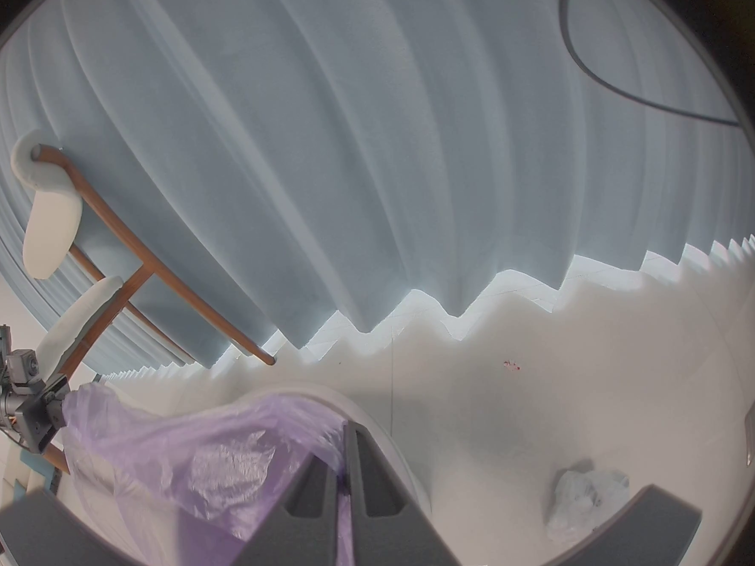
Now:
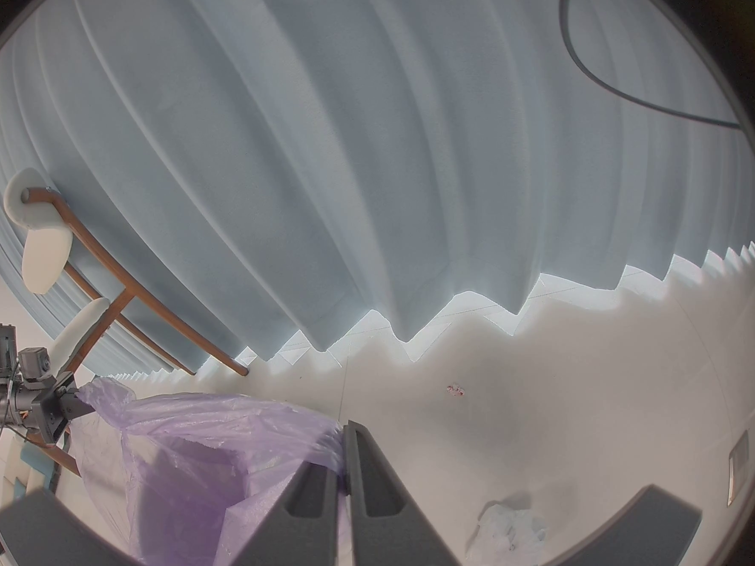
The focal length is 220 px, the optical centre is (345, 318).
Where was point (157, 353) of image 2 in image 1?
[167, 344]
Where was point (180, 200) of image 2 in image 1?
[218, 164]
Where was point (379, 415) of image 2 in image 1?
[435, 395]
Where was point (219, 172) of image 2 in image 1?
[281, 126]
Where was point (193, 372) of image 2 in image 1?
[208, 366]
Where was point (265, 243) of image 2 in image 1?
[323, 208]
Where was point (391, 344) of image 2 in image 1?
[436, 324]
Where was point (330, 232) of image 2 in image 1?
[384, 205]
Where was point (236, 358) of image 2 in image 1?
[263, 346]
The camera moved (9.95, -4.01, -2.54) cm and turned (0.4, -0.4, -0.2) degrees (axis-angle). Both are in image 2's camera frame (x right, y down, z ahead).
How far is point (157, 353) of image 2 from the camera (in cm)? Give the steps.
Same point in image 1: (167, 344)
Lens distortion: too large to triangulate
Depth by eye ≈ 67.3 cm
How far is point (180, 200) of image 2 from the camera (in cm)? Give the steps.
Same point in image 1: (218, 164)
Lens distortion: too large to triangulate
Depth by eye ≈ 33.0 cm
